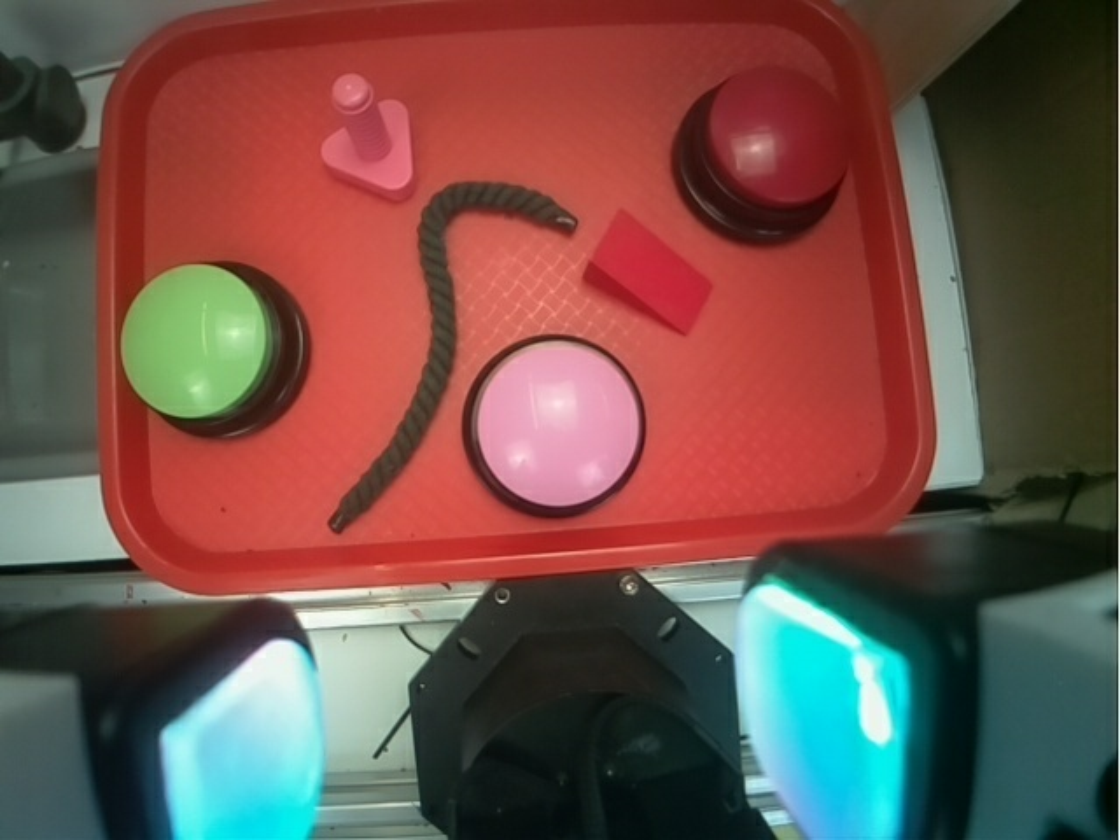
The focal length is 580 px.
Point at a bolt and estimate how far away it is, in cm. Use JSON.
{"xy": [368, 140], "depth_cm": 27.2}
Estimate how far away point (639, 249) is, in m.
0.277
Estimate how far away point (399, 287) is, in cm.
29.1
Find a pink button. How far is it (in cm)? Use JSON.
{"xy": [555, 426], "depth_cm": 25.4}
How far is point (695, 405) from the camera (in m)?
0.290
